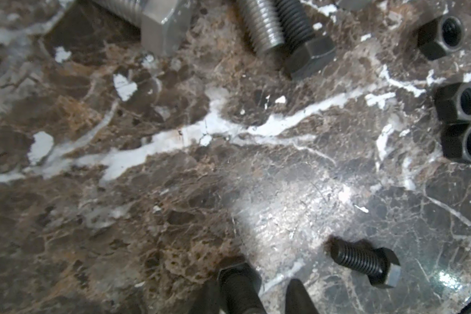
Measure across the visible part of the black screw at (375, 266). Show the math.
Actual size ≈ 3.4 cm
Edge pixels: (332, 257), (400, 271)
Size in the image = sqrt((400 - 332)^2 + (271 - 257)^2) = 69 px
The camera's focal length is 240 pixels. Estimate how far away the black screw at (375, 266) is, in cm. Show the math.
Distance from the camera = focal length * actual size / size in the image = 240 * 3.4 / 69 = 11.8 cm
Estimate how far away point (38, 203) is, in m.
0.097
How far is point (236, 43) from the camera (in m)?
0.116
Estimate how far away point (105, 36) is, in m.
0.102
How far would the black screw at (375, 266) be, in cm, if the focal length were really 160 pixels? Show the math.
Distance from the camera = focal length * actual size / size in the image = 160 * 3.4 / 69 = 7.9 cm
